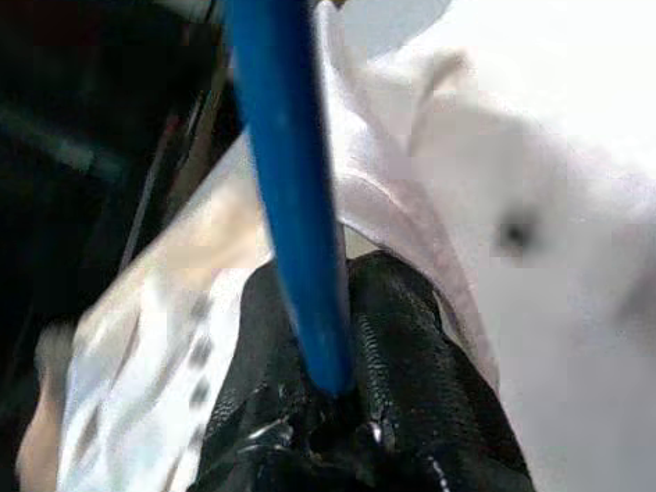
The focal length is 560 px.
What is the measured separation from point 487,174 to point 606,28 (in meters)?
0.078

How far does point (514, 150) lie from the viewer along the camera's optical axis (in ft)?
0.845

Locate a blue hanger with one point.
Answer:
[280,149]

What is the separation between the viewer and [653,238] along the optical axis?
0.197m

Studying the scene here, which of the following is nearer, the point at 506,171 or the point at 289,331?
the point at 289,331

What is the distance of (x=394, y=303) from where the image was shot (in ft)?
0.234

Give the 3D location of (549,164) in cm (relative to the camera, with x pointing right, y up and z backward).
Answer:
(9.4, 3.5, -24.2)

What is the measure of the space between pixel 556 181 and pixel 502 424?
0.637ft

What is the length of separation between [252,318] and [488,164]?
213mm

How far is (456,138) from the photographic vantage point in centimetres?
28.3

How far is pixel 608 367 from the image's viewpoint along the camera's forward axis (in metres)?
0.190

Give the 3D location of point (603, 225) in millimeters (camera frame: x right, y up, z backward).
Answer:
(103, 8, -214)

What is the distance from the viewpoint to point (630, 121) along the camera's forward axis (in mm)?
222

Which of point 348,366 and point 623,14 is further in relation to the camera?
point 623,14

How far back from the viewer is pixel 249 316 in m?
0.076

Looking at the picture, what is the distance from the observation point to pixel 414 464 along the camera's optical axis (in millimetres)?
56

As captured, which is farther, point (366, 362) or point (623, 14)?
point (623, 14)

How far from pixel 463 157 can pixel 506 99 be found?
0.034m
